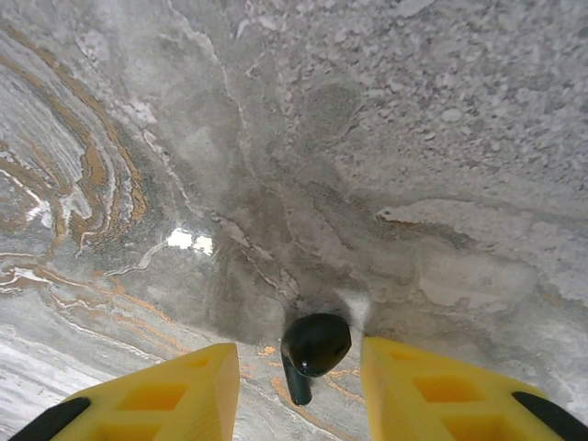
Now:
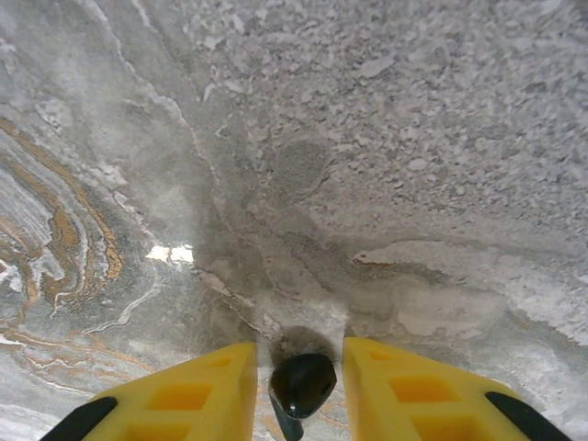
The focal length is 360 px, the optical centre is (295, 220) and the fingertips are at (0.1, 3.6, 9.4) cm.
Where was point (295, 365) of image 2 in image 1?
[308, 325]
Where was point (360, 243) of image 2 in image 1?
[385, 198]
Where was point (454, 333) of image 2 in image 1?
[477, 306]
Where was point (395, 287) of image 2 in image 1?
[418, 249]
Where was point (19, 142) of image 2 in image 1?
[59, 75]
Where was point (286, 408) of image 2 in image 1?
[297, 365]
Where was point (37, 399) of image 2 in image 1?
[59, 339]
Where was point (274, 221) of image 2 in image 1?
[298, 170]
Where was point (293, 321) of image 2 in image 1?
[310, 278]
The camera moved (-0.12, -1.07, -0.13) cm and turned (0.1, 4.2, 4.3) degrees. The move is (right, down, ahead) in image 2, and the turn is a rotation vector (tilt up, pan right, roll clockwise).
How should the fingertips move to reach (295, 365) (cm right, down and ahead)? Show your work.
In image 1: (308, 325)
Lens distortion: small
Corrected for the turn = (308, 325) rotated by (-0.1, -4.2, -4.3) degrees = (289, 325)
Parallax in y = 325 - 365 = -40 px
Pixels from centre = 325 - 220 = 105 px
Depth = (focal length · move down - pixels from centre · move ahead) / parallax = (360 · (-1.07) - 105 · (-0.13)) / (-40) = (-385.2 - (-13.65)) / (-40) = -371.55 / (-40) = 9.3 cm
Right of the camera = (x - centre x) · depth / focal length = (295 - 295) · 9.3 / 360 = 0.0 cm
Down from the camera = (y - centre y) · depth / focal length = (365 - 220) · 9.3 / 360 = 3.7 cm
Offset = (right, down, depth) - fingertips = (0.0, 3.7, 9.3) - (0.1, 3.6, 9.4) = (-0.1, 0.1, -0.1) cm
If I closed now, would that point be between the fingertips? yes
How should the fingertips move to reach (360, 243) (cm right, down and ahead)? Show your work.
In image 1: (385, 198)
Lens distortion: small
Corrected for the turn = (385, 198) rotated by (-0.1, -4.2, -4.3) degrees = (356, 193)
Parallax in y = 193 - 243 = -50 px
Pixels from centre = 193 - 220 = -27 px
Depth = (focal length · move down - pixels from centre · move ahead) / parallax = (360 · (-1.07) - (-27) · (-0.13)) / (-50) = (-385.2 - 3.51) / (-50) = -388.71 / (-50) = 7.8 cm
Right of the camera = (x - centre x) · depth / focal length = (360 - 295) · 7.8 / 360 = 1.4 cm
Down from the camera = (y - centre y) · depth / focal length = (243 - 220) · 7.8 / 360 = 0.5 cm
Offset = (right, down, depth) - fingertips = (1.4, 0.5, 7.8) - (0.1, 3.6, 9.4) = (1.3, -3.1, -1.6) cm
If I closed now, would that point be between the fingertips? no
